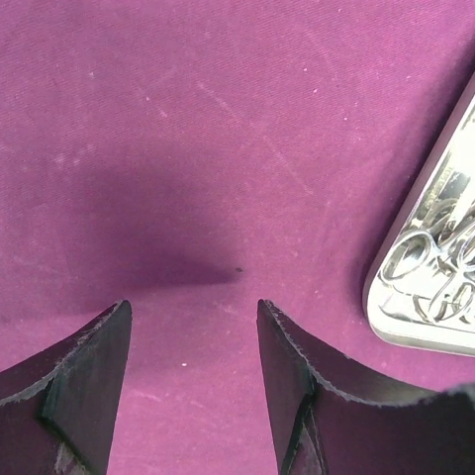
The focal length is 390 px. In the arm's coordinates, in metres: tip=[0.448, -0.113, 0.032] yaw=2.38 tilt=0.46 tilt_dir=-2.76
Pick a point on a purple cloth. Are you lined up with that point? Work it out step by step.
Purple cloth: at (101, 152)
Going straight down, the gripper lands at: (189, 287)
Error right in the image ≈ -0.029 m
Error up in the image ≈ 0.057 m
Image right, in the arm's axes = (cos(yaw), sin(yaw)) = (cos(2.38), sin(2.38)) = (-0.724, 0.690)
Image up, in the arm's axes = (-sin(yaw), cos(yaw)) = (-0.690, -0.724)
Move = error right * image right + error up * image up = -0.029 * (-0.724, 0.690) + 0.057 * (-0.690, -0.724) = (-0.018, -0.061) m
New position = tip + move = (0.448, -0.113) + (-0.018, -0.061) = (0.430, -0.174) m
Length of the move = sqrt((-0.018)^2 + (-0.061)^2) = 0.064 m
Lined up (within 0.02 m)? 0.064 >= 0.02, so no
